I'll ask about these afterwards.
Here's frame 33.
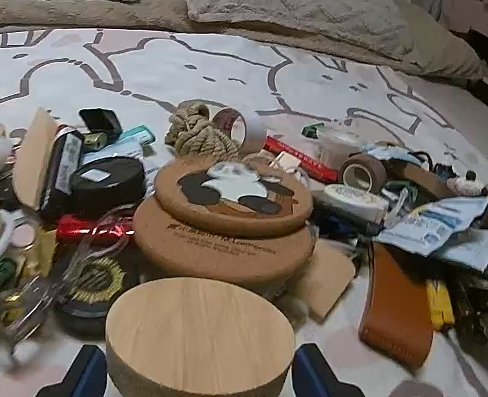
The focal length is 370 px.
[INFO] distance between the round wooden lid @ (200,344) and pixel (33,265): 10.3 cm.
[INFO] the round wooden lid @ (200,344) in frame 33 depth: 10.8 cm.
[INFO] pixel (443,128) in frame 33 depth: 60.7 cm.
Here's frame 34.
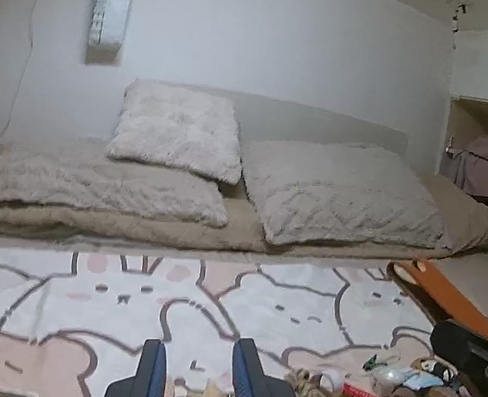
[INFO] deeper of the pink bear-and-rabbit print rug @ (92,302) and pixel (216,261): Pixel (216,261).
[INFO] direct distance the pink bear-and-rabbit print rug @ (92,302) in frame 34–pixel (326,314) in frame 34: 44.6 cm.
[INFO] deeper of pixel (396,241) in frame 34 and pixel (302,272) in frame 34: Pixel (396,241) in frame 34.
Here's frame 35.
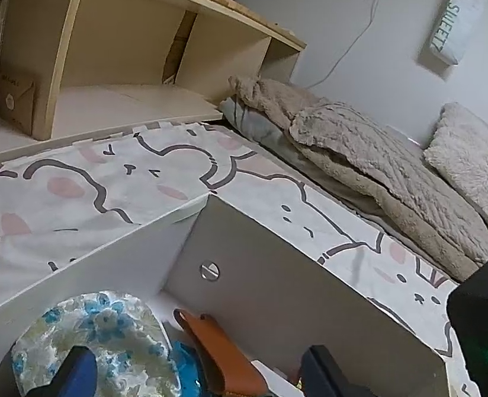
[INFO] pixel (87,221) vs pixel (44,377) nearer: Pixel (44,377).
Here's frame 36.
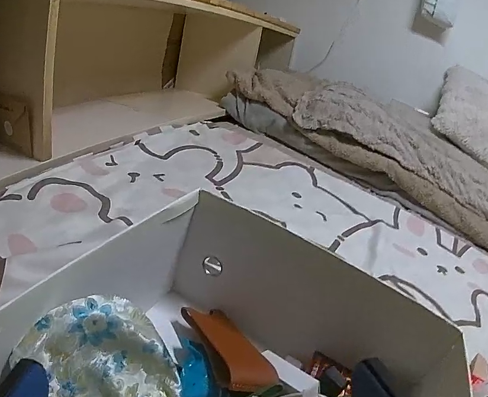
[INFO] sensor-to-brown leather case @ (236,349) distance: 27.1 cm.
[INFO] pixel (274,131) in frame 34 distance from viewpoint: 136.0 cm.
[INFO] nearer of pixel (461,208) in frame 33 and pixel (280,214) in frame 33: Pixel (280,214) in frame 33.
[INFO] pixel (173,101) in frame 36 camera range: 94.0 cm.
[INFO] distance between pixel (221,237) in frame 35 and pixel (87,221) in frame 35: 16.2 cm.
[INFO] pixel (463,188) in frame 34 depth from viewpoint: 142.8 cm.
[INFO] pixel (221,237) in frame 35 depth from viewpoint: 31.5 cm.
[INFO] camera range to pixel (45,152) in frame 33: 22.3 cm.
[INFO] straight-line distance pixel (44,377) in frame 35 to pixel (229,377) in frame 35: 14.1 cm.
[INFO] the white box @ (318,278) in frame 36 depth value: 29.3 cm.
